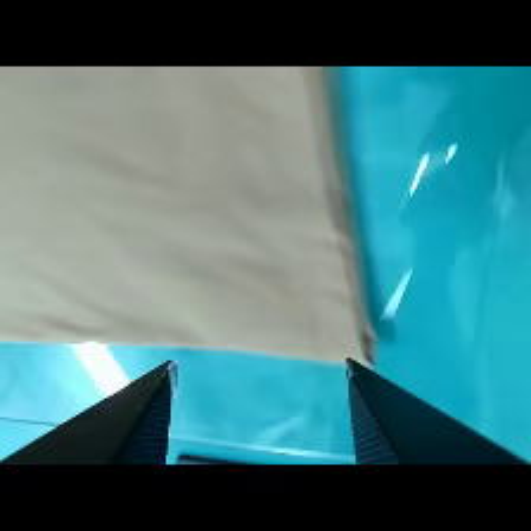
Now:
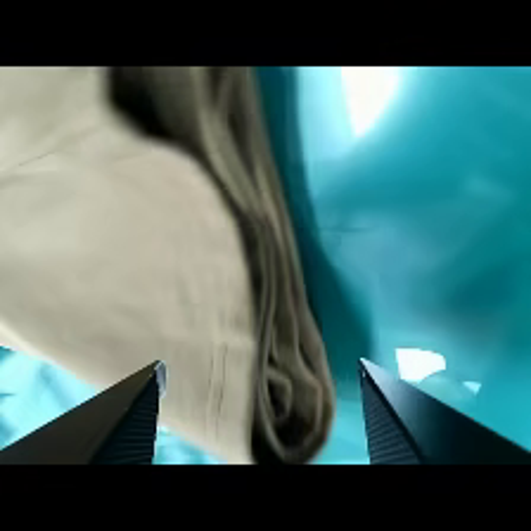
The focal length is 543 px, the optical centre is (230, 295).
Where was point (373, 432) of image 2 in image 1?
on the gripper
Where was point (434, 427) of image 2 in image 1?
on the gripper
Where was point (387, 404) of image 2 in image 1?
on the gripper
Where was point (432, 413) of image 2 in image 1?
on the gripper
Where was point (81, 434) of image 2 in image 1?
on the gripper
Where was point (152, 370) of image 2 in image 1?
on the gripper
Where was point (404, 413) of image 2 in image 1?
on the gripper
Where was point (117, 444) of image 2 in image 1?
on the gripper
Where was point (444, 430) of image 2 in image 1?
on the gripper
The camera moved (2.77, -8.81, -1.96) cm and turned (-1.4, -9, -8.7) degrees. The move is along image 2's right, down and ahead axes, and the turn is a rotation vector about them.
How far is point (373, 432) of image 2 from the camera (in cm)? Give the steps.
Match in image 1: it moves with the camera, so can't triangulate
Depth by eye ≈ 16.1 cm
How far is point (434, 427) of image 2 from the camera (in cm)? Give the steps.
Match in image 1: it moves with the camera, so can't triangulate
Depth by eye ≈ 12.6 cm
